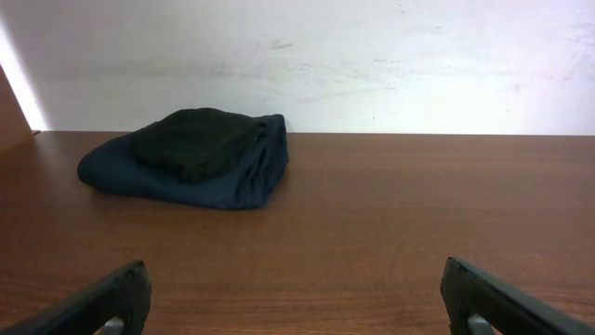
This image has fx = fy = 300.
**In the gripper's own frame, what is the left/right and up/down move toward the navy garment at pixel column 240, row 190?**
Left by 7 cm and down by 13 cm

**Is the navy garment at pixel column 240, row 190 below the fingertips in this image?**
No

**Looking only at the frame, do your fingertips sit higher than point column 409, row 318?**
Yes

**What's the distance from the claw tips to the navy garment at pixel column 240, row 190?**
About 31 cm

